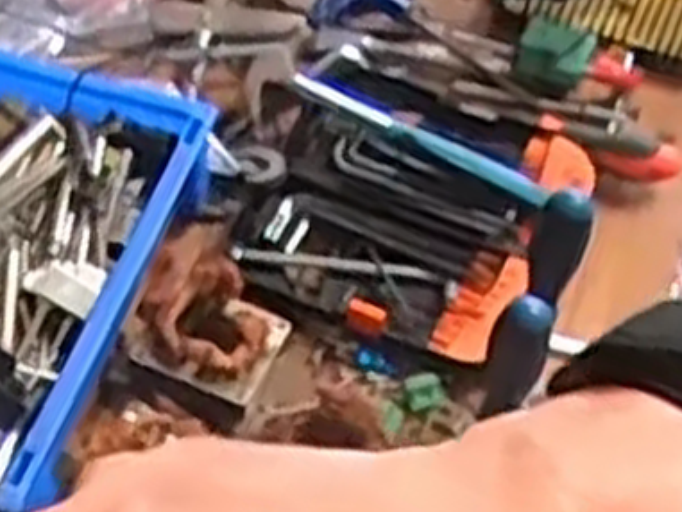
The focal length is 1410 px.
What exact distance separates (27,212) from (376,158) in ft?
0.831

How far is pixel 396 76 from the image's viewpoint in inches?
43.07

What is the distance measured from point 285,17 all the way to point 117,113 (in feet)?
0.664

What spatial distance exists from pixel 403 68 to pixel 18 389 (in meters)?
0.428

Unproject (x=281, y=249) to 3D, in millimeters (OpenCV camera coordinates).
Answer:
(-41, -4, 979)

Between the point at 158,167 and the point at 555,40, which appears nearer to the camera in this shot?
the point at 158,167

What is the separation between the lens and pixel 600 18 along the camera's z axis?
1.106 meters

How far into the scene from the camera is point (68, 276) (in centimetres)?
85.6

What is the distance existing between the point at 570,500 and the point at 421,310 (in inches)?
28.62

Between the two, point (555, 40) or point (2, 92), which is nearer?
point (2, 92)

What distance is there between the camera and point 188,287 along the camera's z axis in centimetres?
90.1

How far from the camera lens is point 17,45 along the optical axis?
42.56 inches

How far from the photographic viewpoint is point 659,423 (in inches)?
9.06

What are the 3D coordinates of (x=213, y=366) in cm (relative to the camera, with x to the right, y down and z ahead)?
(-8.0, 6.9, 88.5)

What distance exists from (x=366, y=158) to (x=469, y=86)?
0.121 metres

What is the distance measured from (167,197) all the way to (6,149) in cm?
12.4

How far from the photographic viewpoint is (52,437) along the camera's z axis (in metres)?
0.823

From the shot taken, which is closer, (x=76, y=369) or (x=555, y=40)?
(x=76, y=369)

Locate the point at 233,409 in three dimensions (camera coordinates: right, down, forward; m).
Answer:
(-0.067, 0.096, 0.879)

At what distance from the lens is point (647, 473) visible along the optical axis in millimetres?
219

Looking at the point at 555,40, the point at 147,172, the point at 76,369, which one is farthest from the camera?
the point at 555,40

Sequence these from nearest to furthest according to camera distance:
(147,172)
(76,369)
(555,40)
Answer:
(76,369) → (147,172) → (555,40)

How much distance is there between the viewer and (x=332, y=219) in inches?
38.78
